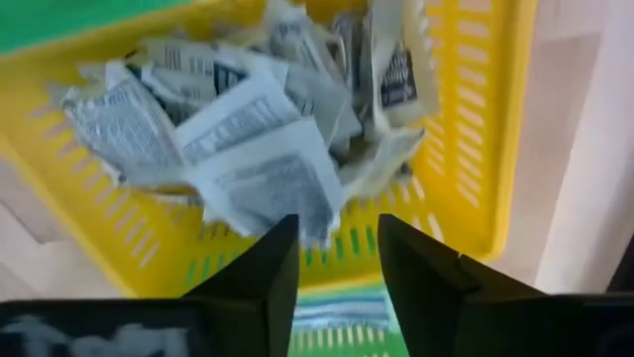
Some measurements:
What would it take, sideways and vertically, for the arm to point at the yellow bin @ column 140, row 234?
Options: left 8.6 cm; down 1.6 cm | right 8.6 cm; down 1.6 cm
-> left 8.6 cm; down 1.6 cm
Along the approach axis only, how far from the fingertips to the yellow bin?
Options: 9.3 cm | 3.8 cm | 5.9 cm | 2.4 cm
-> 2.4 cm
